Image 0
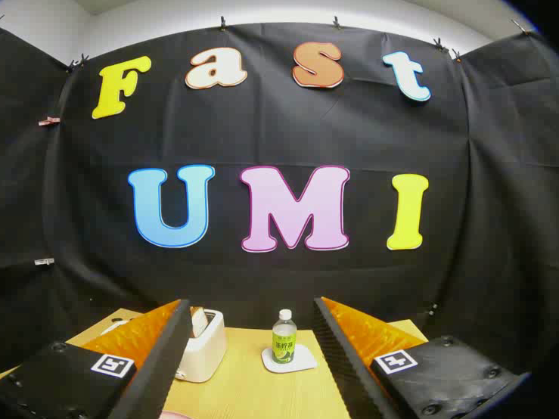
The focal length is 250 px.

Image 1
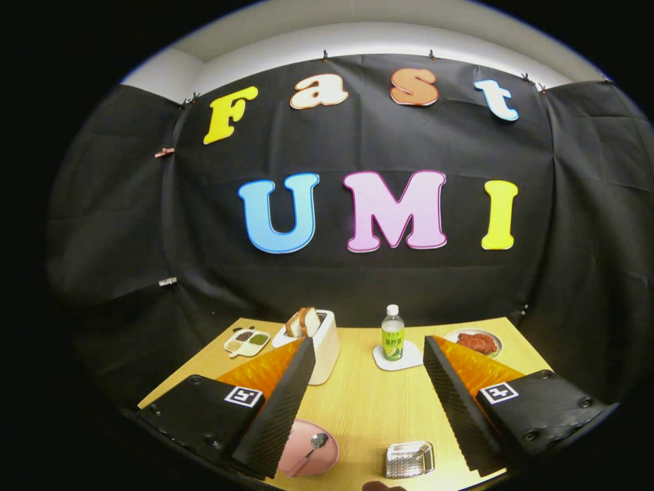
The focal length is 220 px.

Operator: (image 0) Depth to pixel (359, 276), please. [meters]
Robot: approx. 0.838 m
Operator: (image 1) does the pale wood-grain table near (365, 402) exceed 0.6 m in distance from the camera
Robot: no
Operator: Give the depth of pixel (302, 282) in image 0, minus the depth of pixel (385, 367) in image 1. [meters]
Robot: 0.310 m
